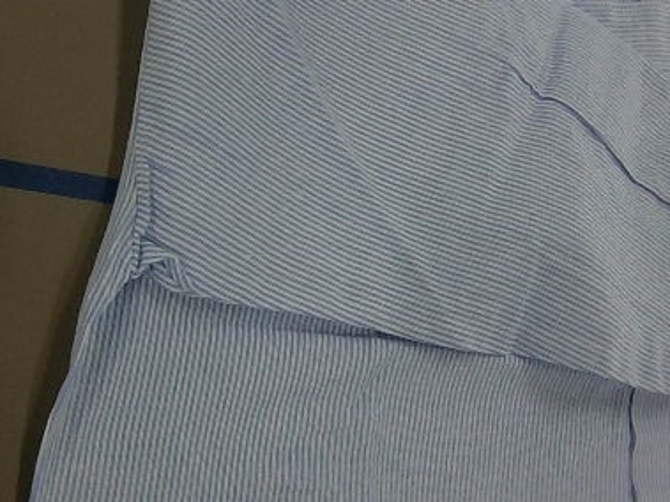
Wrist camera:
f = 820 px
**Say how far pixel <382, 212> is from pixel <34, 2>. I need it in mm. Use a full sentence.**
A string stretched from pixel <382, 212> to pixel <34, 2> would measure 163 millimeters.

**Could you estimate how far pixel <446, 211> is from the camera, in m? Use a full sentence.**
Looking through the camera, pixel <446, 211> is about 0.362 meters away.

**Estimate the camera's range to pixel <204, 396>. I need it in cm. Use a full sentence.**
Along the camera's viewing axis, pixel <204, 396> is 31.1 centimeters out.

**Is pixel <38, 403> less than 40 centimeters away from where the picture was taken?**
yes

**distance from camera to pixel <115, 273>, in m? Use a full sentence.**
Along the camera's viewing axis, pixel <115, 273> is 0.295 meters out.

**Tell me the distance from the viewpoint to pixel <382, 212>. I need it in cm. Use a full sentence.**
Pixel <382, 212> sits 34.9 centimeters from the camera.

